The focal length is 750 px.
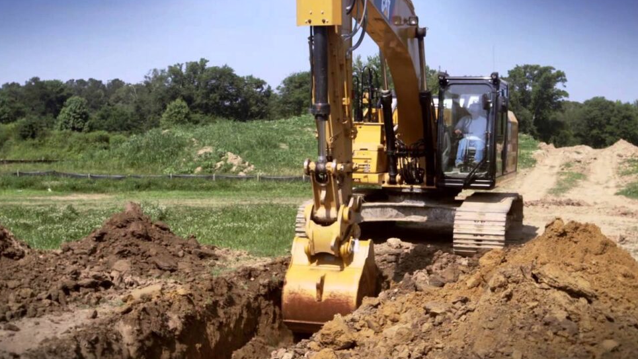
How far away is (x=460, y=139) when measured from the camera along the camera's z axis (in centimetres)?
1159

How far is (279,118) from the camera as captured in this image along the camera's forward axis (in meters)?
74.2

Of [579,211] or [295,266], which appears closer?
[295,266]

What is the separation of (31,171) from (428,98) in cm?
2058

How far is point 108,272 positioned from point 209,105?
69.5 metres

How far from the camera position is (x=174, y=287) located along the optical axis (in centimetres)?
869

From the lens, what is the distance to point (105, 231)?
1078 cm

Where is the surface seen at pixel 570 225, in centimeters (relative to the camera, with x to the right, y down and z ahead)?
(267, 48, 799)

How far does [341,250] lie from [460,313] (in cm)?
166

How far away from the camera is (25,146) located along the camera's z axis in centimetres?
4483

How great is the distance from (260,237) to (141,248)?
3.03 metres

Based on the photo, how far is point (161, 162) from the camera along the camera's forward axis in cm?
3296

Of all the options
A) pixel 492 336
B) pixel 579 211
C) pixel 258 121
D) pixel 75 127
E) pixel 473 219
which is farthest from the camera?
pixel 75 127

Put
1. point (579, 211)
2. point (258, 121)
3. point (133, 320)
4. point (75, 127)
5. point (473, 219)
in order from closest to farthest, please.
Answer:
point (133, 320)
point (473, 219)
point (579, 211)
point (258, 121)
point (75, 127)

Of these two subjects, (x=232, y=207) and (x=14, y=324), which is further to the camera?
(x=232, y=207)

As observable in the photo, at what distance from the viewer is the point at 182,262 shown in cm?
1025

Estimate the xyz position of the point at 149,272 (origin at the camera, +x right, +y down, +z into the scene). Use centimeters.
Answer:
(-217, 118, 965)

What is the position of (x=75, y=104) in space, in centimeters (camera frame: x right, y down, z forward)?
(-1996, -611, 6176)

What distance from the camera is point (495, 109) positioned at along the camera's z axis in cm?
1129

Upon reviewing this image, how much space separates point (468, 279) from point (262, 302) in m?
2.53

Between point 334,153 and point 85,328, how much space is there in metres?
3.04

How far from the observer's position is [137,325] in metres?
7.00

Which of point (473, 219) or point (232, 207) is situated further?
point (232, 207)
